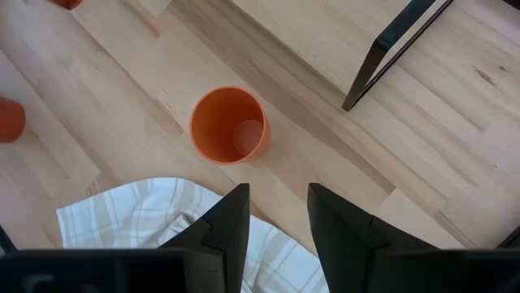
Q1. Am I to the right of the smaller orange cup at (230, 130), meaning I should slide left?
A1. yes

Q2. Tool tip moves 100mm along its heading. Still short of the smaller orange cup at (230, 130) afterwards?
A2. yes

